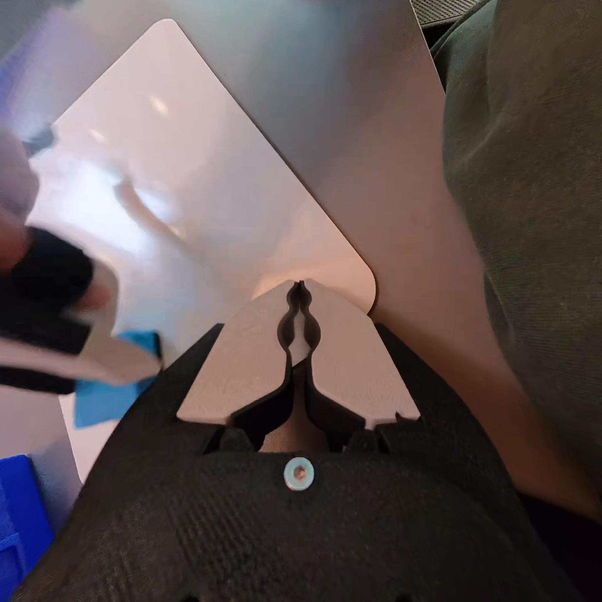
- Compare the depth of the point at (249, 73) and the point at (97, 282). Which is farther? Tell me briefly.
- The more distant is the point at (249, 73).
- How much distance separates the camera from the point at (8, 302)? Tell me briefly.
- Maybe 8.7 centimetres.
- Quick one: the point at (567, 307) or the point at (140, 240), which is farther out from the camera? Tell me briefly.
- The farther one is the point at (140, 240).
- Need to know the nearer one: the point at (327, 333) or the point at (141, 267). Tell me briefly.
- The point at (327, 333).
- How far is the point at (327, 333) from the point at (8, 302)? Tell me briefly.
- They're about 11.0 centimetres apart.
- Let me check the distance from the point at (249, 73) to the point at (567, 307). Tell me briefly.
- About 24.0 centimetres.
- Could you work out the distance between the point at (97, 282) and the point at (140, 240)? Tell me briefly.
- Around 7.9 centimetres, point to point.
